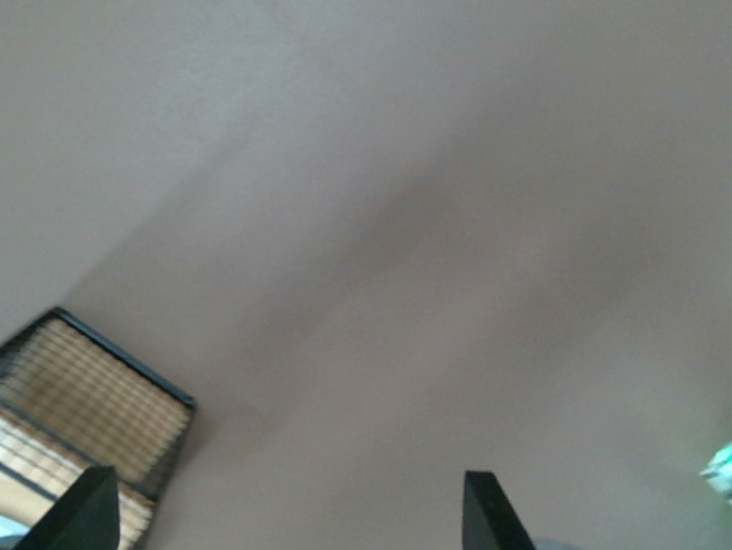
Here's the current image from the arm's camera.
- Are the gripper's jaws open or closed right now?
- The gripper is open, with a wide gap between its two jaws.
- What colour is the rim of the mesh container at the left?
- The rim of the mesh container is black.
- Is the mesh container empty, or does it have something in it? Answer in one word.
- Occupied
- distance pixel [652, 383] and the rack at [46, 407]
In mm, please.
- 548 mm
- So how far away from us is pixel [713, 139] in this picture (mm)?
- 530 mm
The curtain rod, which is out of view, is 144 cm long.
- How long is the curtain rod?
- The curtain rod is 144 cm long.
